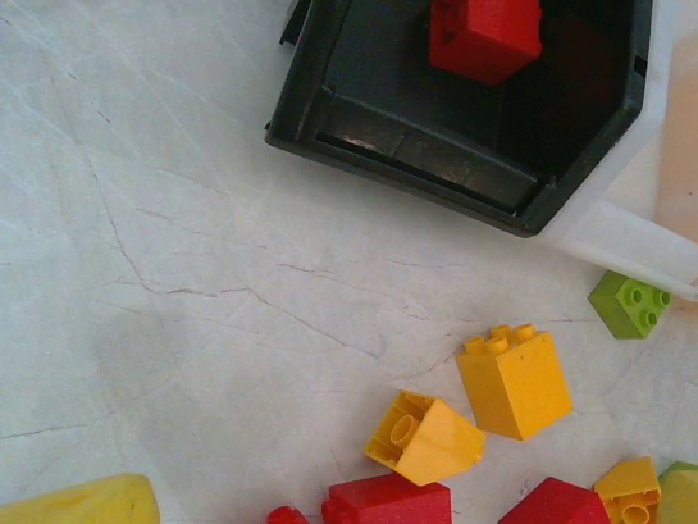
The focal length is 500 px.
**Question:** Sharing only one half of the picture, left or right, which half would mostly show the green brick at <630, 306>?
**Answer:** Right.

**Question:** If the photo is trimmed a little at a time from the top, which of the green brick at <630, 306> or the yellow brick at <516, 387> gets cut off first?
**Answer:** The green brick.

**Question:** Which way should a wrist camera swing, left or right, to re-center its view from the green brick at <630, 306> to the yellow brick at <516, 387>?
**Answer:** Left.

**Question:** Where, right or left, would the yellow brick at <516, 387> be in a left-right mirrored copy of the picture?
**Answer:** Left.

